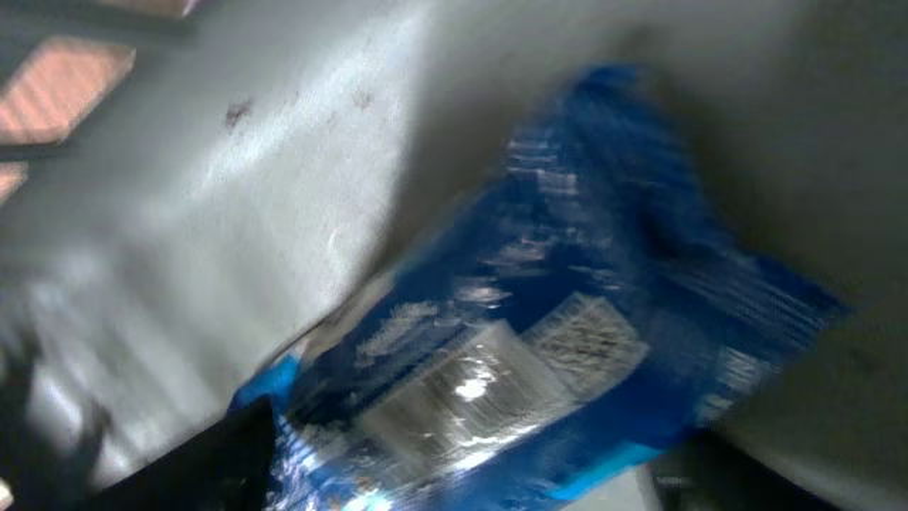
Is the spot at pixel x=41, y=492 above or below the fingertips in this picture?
Below.
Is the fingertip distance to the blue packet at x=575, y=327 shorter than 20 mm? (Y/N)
N.
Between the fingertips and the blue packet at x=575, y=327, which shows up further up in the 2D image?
The blue packet at x=575, y=327.
